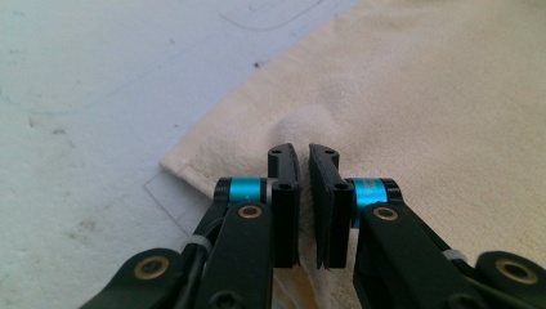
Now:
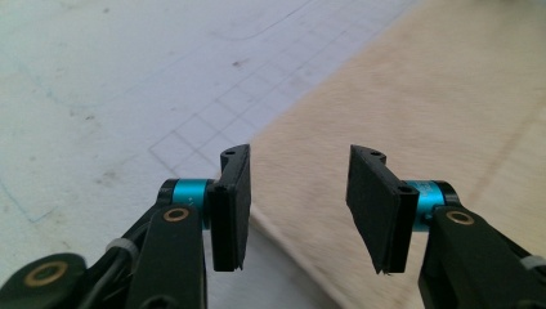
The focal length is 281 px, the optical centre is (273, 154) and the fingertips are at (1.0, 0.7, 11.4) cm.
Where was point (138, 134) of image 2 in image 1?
[128, 163]
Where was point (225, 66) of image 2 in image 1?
[242, 67]
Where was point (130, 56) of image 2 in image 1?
[116, 42]
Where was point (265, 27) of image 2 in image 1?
[291, 16]
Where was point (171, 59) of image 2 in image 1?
[172, 52]
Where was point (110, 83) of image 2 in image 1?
[87, 80]
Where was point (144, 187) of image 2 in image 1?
[138, 246]
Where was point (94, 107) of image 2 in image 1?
[65, 115]
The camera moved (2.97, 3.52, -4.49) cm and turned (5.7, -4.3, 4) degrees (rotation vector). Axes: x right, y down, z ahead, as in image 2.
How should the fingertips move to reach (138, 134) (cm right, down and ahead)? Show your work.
In image 1: (128, 163)
Lens distortion: small
Corrected for the turn = (128, 163) rotated by (-5.7, 4.3, -4) degrees = (154, 200)
Shift in y = 200 - 134 = 66 px
Pixels from centre = 200 - 154 = 46 px
Depth = (focal length × move down - pixels from centre × move ahead) / shift = (281 × 3.52 - 46 × (-4.49)) / 66 = (989.12 - (-206.54)) / 66 = 1195.66 / 66 = 18.1 cm
Right of the camera = (x - centre x) × depth / focal length = (138 - 273) × 18.1 / 281 = -8.7 cm
Down from the camera = (y - centre y) × depth / focal length = (134 - 154) × 18.1 / 281 = -1.3 cm
From the fingertips = (right, down, depth) - fingertips = (-8.7, -1.3, 18.1) - (1.0, 0.7, 11.4) = (-9.7, -2.0, 6.7) cm
Between the fingers? no
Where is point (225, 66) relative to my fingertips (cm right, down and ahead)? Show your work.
In image 1: (242, 67)
Lens distortion: small
Corrected for the turn = (242, 67) rotated by (-5.7, 4.3, -4) degrees = (259, 99)
Shift in x = 259 - 225 = 34 px
Pixels from centre = 259 - 273 = -14 px
Depth = (focal length × move right - pixels from centre × move ahead) / shift = (281 × 2.97 - (-14) × (-4.49)) / 34 = (834.57 - 62.86) / 34 = 771.71 / 34 = 22.7 cm
Right of the camera = (x - centre x) × depth / focal length = (225 - 273) × 22.7 / 281 = -3.9 cm
Down from the camera = (y - centre y) × depth / focal length = (66 - 154) × 22.7 / 281 = -7.1 cm
From the fingertips = (right, down, depth) - fingertips = (-3.9, -7.1, 22.7) - (1.0, 0.7, 11.4) = (-4.9, -7.8, 11.3) cm
Between the fingers? no
